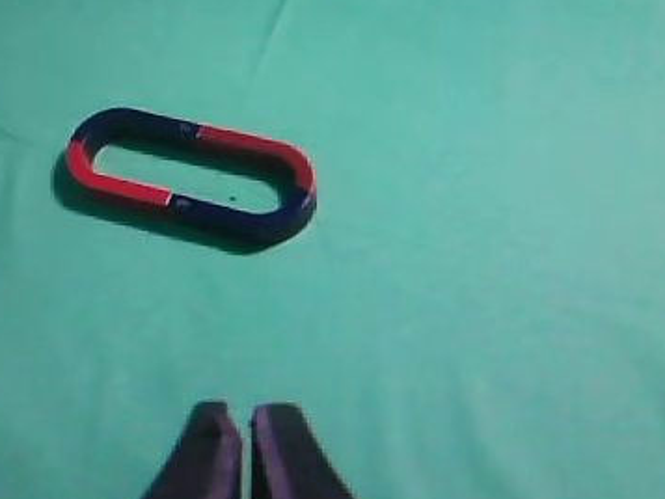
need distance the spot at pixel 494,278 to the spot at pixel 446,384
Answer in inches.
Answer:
approx 2.7 inches
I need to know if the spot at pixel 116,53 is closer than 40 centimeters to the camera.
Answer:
no
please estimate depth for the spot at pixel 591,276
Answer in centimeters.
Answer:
53.3 centimeters.
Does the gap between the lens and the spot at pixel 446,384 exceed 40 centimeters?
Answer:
yes
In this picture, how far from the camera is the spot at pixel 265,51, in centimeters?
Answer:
Around 61.0 centimeters.
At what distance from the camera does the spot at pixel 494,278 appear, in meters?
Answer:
About 0.535 meters from the camera.
